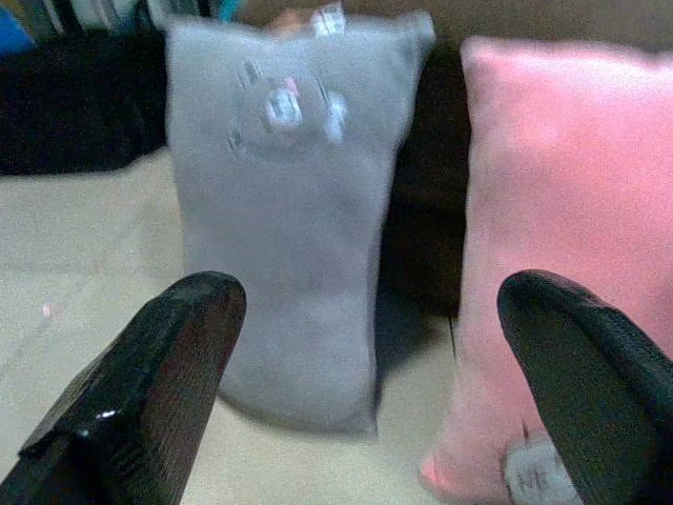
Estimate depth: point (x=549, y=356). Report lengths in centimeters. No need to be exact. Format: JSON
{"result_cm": 9}
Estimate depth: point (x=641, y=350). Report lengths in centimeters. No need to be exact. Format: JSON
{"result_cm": 7}
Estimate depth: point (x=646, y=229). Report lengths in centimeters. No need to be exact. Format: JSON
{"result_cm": 28}
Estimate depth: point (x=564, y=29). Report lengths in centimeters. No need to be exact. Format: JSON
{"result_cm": 34}
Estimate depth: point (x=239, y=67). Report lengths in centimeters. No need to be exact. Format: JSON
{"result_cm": 36}
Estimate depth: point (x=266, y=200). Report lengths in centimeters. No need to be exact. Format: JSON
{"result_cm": 36}
